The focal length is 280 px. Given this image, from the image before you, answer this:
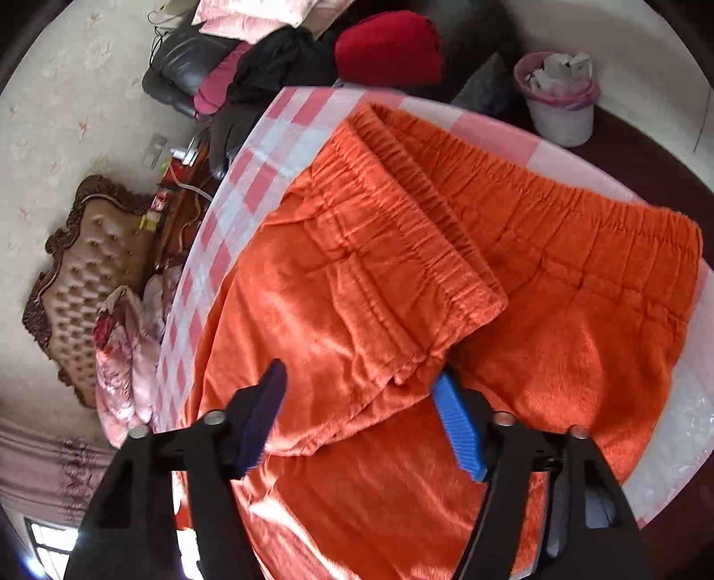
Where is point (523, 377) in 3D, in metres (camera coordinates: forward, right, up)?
(0.087, 0.062, -0.031)

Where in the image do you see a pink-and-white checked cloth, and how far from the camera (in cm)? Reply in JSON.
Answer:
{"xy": [250, 188], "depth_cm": 30.1}

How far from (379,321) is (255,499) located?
0.683 feet

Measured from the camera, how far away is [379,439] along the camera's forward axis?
0.122 m

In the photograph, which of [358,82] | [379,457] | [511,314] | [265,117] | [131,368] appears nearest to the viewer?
[511,314]

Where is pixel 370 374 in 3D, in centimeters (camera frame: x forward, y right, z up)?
(10.3, 0.4, -3.0)

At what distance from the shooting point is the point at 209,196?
0.877 metres

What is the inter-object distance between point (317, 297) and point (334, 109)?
206mm

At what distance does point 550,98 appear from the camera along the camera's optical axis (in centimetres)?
39.7

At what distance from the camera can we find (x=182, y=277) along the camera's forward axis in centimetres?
44.5

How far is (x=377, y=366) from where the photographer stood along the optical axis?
10.1 centimetres

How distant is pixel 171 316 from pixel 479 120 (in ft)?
1.947

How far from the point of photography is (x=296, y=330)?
12.9 cm

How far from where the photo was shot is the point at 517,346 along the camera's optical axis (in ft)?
0.302

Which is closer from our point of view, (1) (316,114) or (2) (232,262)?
(1) (316,114)

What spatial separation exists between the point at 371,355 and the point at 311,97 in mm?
308

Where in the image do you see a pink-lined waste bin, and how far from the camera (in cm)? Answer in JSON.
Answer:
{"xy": [557, 102], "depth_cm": 38.9}

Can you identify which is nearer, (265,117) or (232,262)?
(232,262)

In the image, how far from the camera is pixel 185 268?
1.447ft
